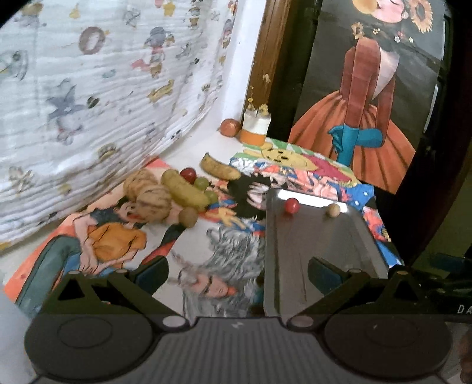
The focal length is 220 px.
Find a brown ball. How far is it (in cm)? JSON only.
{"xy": [188, 216], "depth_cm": 28.8}
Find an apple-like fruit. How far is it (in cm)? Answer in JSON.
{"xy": [230, 127], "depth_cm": 66.5}
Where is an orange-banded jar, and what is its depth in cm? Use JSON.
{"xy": [255, 125], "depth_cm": 61.4}
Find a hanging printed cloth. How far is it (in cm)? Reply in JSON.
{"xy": [88, 103], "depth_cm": 19.1}
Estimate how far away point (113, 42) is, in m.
0.174
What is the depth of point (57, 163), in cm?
17.8
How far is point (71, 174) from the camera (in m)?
0.203
